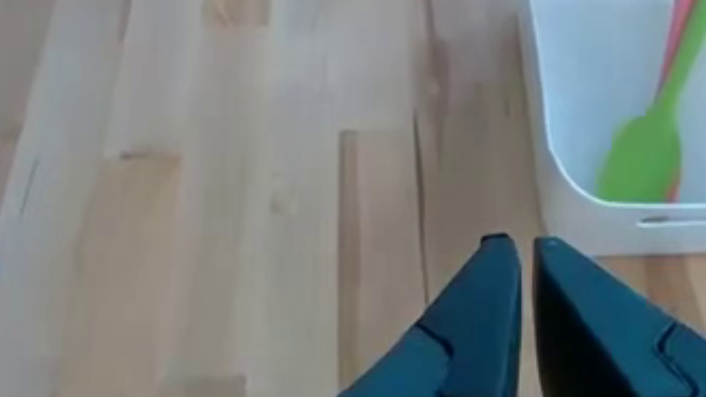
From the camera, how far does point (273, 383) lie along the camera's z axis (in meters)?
0.350

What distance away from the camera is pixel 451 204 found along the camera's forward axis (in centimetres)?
38.3

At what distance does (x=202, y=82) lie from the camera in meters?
0.431

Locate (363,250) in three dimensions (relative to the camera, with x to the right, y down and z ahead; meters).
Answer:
(0.007, 0.027, 0.376)

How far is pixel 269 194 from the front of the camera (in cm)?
39.4

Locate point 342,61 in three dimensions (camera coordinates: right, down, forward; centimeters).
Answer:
(-0.5, -8.4, 43.1)

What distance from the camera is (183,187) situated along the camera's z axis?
400 millimetres

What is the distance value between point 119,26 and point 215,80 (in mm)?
76

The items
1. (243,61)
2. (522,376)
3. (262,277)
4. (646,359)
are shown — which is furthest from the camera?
(243,61)

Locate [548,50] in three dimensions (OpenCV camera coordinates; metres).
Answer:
(0.122, -0.093, 0.421)

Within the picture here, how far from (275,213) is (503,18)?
191mm

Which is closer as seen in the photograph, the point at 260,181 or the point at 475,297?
the point at 475,297

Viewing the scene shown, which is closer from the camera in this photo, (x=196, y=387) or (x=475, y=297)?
(x=475, y=297)

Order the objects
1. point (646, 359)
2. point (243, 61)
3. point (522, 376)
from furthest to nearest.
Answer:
point (243, 61) → point (522, 376) → point (646, 359)

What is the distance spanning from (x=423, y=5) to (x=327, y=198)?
14.9cm

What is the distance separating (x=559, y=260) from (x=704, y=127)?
1.147ft

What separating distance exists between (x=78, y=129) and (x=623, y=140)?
30.4cm

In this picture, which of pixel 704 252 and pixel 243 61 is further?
pixel 243 61

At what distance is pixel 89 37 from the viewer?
17.76 inches

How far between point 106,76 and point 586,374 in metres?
0.411

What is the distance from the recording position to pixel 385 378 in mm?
66

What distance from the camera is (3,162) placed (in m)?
0.415

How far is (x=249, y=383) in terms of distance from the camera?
0.351 m
